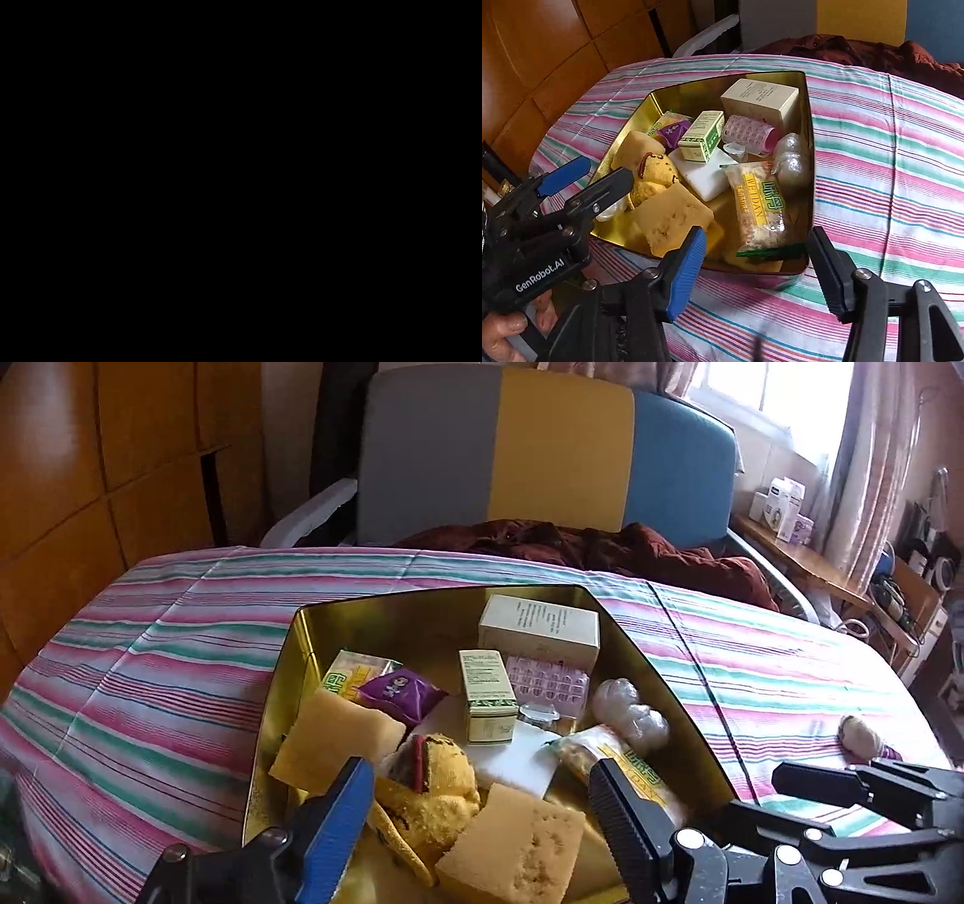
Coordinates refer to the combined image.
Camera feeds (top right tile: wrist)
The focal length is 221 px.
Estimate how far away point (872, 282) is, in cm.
6.5
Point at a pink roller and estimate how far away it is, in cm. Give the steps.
Position in the image: (749, 134)
Endpoints: (744, 149), (757, 120)
Size in pixels = sqrt((757 - 744)**2 + (149 - 120)**2) = 32 px
Actual size ~ 4.0 cm
Depth = focal length * actual size / size in pixels = 221 * 4.0 / 32 = 27.6 cm
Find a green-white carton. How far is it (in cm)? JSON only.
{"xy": [701, 140], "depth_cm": 23.6}
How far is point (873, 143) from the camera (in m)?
0.27
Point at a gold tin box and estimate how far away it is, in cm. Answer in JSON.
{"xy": [809, 150], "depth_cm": 21.2}
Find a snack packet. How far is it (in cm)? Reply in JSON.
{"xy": [760, 208], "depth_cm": 19.8}
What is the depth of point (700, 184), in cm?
23.6
